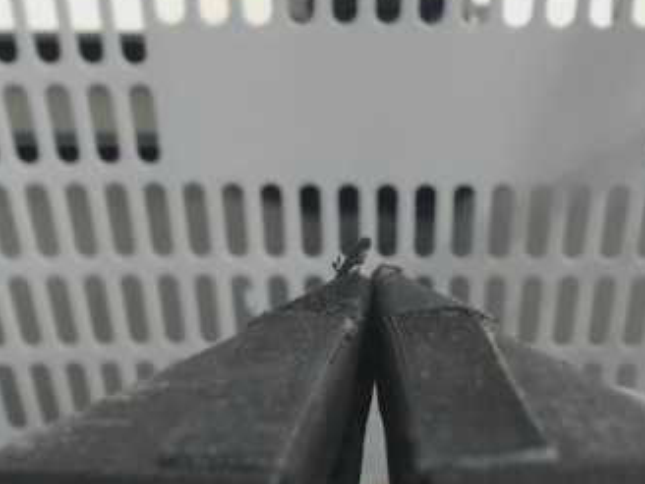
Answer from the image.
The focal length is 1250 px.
1. How far into the scene is the basket wall at (441, 176), counting from the camera? Round it. Use a full sentence.
The range from the camera to the basket wall at (441, 176) is 0.46 metres.
2. Find the distance between pixel (293, 121) and the camera. Round it. Use a full sentence.
In camera coordinates, pixel (293, 121) has a depth of 0.45 metres.
3. Estimate the distance from the camera to pixel (286, 121). Round it. Use a full sentence.
The z-distance from the camera to pixel (286, 121) is 0.45 metres.
4. Is pixel (282, 75) at less than 0.6 metres from the camera?
yes
5. How far apart, point to point, are the basket wall at (441, 176) and pixel (236, 103)? Round it. Use a full sentence.
The Euclidean distance from the basket wall at (441, 176) to pixel (236, 103) measures 0.08 metres.
6. Please report the distance between the lens and pixel (236, 103). Round it. Use a full sentence.
Pixel (236, 103) is at a depth of 0.45 metres.
